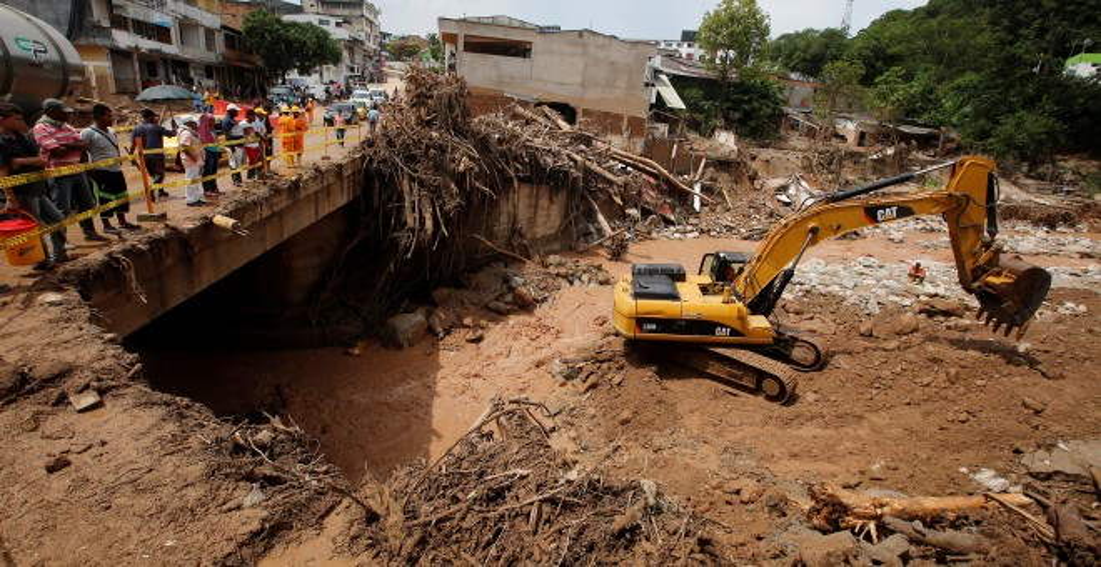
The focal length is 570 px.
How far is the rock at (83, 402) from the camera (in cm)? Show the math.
Edges: (71, 405), (100, 395)
Actual size ≈ 24.7 cm
Size in the image = √((100 − 71)² + (405 − 395)²) = 31 px
Distance from the camera = focal length × actual size ÷ size in the image = 570 × 24.7 ÷ 31 = 454.2 cm
